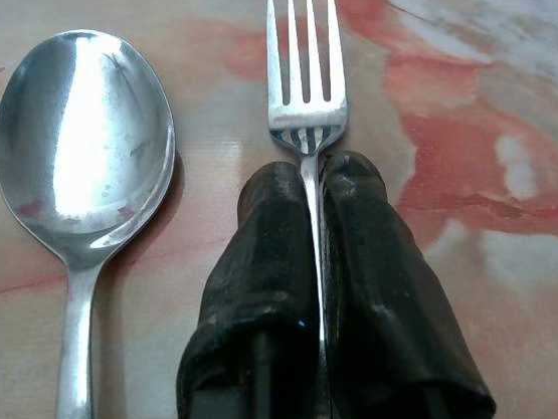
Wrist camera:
(1) What is the distance between the camera and the spot at pixel [455, 33], in cm? A rough figure will do. Digits only.
Solution: 15
(2) Tell me the distance from the viewpoint to the spot at pixel [83, 280]. Use cm. A rough figure will do. Digits only.
Solution: 9
(3) Work out how far the spot at pixel [83, 280] is from the spot at pixel [418, 266]. Use cm. A rough figure will do. Digits only.
Solution: 7
(4) What's the camera's distance to the spot at pixel [377, 101], in cm? A rough figure will do. Digits only.
Solution: 13
(5) Work out how far the spot at pixel [144, 152] is from the camera's viewpoint. Use cm. A rough figure will do. Digits only.
Solution: 10
